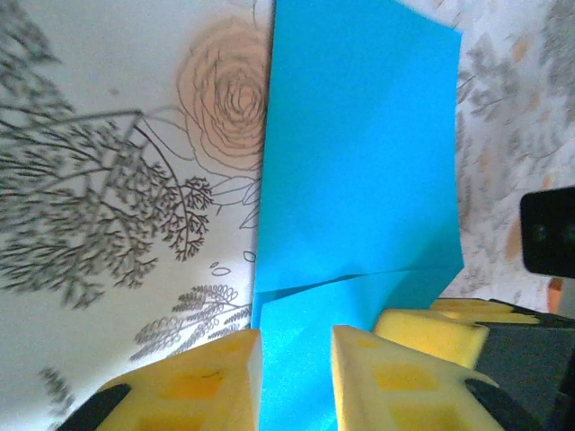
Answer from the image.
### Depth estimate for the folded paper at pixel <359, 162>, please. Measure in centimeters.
Around 12.8 cm.

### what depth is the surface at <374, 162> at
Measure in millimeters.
Somewhere near 133 mm.

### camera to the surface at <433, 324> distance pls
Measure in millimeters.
130 mm, roughly.

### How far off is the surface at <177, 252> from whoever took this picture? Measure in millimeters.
Roughly 95 mm.

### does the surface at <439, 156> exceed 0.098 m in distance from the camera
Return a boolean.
True

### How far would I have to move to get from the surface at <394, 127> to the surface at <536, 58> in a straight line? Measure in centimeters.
14.7 cm or so.

